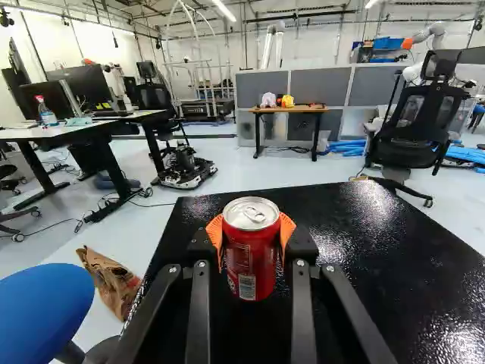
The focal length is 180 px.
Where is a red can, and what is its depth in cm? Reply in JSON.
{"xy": [251, 251], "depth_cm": 16.4}
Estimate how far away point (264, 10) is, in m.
5.800
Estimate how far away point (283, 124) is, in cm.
297.6
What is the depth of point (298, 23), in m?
5.515
